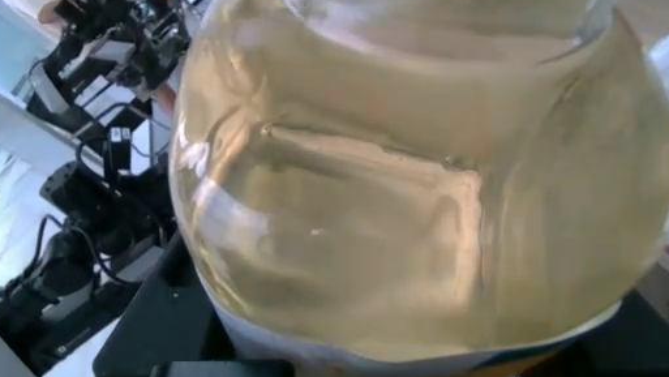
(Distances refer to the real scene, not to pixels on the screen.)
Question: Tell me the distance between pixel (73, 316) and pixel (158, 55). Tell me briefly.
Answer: Estimated: 95.4 centimeters.

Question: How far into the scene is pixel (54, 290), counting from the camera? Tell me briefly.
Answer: That's 54.7 centimeters.

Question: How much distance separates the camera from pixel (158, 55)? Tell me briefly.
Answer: Depth: 130.1 centimeters.

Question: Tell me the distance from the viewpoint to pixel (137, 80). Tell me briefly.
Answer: 130.7 centimeters, roughly.

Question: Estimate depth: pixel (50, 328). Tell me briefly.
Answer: 57.4 centimeters.

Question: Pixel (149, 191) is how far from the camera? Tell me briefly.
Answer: About 54.5 centimeters from the camera.

